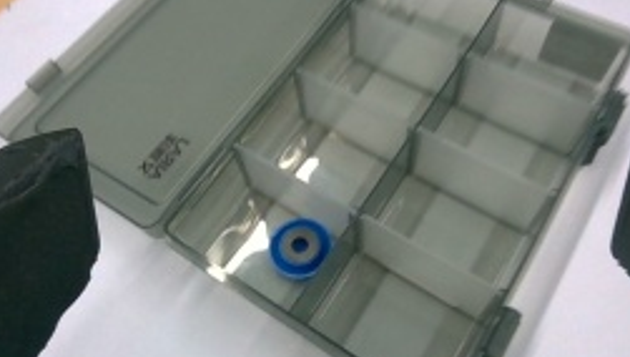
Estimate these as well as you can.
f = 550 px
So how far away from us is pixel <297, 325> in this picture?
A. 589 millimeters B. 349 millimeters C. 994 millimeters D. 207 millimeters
D. 207 millimeters
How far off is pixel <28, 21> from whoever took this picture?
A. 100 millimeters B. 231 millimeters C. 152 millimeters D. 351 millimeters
D. 351 millimeters
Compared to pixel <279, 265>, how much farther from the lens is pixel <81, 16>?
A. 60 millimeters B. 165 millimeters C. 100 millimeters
C. 100 millimeters
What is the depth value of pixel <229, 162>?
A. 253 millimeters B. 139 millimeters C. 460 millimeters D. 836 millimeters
A. 253 millimeters
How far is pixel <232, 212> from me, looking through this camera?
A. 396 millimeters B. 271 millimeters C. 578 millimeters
B. 271 millimeters
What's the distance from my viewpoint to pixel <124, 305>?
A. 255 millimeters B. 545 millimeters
A. 255 millimeters
